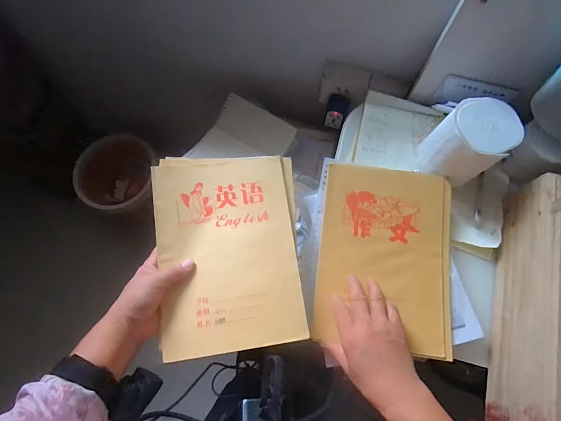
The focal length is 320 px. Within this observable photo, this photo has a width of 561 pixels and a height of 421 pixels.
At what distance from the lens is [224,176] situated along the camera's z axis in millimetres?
469

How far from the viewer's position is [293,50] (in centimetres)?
68.5

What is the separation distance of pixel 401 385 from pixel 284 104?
0.600 meters

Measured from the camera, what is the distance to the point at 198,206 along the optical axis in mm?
455

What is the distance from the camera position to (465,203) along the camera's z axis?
20.55 inches

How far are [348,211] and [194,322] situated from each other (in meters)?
0.262

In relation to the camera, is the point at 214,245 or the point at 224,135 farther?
the point at 224,135

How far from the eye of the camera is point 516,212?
18.79 inches

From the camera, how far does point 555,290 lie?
0.378 meters

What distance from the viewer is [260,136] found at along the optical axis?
770 millimetres

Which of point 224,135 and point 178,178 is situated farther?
point 224,135

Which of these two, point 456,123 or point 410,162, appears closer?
point 456,123

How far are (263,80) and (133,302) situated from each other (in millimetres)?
541

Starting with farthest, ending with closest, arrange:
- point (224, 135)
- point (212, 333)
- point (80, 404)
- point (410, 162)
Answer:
1. point (224, 135)
2. point (410, 162)
3. point (212, 333)
4. point (80, 404)

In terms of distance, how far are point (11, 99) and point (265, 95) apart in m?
0.758

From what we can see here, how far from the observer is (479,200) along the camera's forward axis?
0.522 metres

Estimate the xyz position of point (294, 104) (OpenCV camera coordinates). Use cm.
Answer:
(3.3, -24.4, 74.6)

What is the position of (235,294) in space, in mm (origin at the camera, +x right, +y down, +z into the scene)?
(-58, 109, 421)

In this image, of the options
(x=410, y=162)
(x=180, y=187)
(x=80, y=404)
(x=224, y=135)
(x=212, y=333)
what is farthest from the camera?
(x=224, y=135)

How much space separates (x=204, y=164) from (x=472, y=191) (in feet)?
1.400

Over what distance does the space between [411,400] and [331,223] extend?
234mm

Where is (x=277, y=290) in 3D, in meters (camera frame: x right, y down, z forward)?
(-0.003, 0.105, 0.425)

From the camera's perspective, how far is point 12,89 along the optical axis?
35.66 inches
